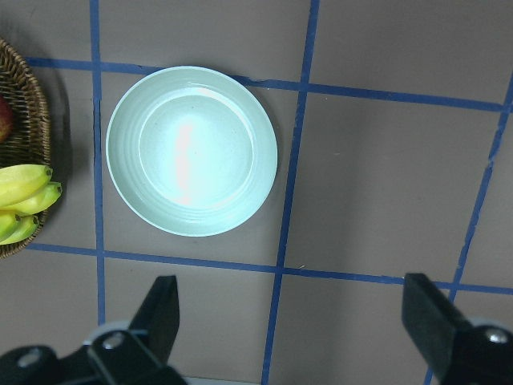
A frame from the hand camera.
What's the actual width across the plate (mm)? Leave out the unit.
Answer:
194
